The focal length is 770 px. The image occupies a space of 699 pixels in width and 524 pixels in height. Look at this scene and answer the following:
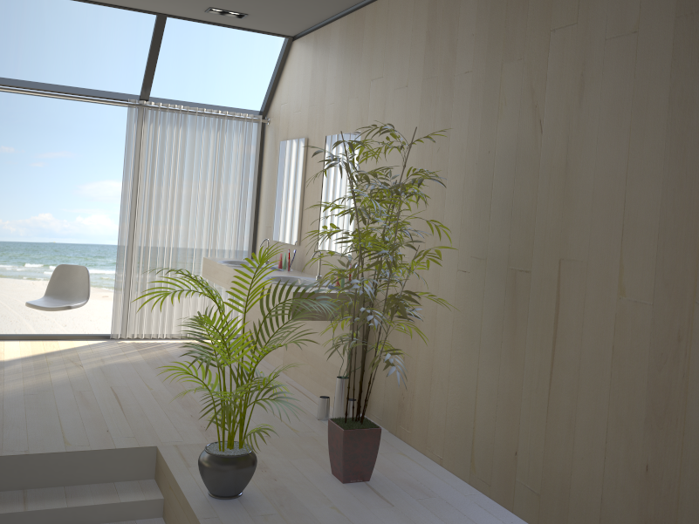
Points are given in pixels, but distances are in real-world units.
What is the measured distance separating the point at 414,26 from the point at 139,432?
2.82 metres

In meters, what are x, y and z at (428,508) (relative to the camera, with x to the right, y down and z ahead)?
(0.36, 1.10, 3.52)

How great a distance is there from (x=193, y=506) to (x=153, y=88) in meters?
14.4

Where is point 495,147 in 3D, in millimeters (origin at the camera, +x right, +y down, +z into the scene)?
(718, -563, 3752)

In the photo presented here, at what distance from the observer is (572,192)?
321 cm

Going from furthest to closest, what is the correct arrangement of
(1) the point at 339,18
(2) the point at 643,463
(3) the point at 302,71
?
(3) the point at 302,71, (1) the point at 339,18, (2) the point at 643,463

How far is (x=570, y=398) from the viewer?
10.5 ft

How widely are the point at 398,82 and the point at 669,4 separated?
2191 mm

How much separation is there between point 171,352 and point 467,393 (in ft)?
11.0

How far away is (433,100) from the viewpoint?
434cm

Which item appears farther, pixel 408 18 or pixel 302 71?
pixel 302 71

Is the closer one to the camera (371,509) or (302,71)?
(371,509)

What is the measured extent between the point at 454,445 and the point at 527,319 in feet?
2.97

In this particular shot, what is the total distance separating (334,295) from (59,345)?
9.34 feet

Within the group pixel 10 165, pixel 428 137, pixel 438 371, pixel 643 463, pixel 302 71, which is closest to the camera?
pixel 643 463

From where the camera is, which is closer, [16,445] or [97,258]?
[16,445]

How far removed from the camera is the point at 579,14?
3.21 metres

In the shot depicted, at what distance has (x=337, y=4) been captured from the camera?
542 centimetres

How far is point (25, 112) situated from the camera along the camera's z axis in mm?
15829

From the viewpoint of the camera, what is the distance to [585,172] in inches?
124

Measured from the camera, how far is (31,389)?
5091 mm

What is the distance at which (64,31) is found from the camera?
15937mm

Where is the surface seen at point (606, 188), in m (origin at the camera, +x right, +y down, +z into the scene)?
(1.03, -0.29, 3.03)
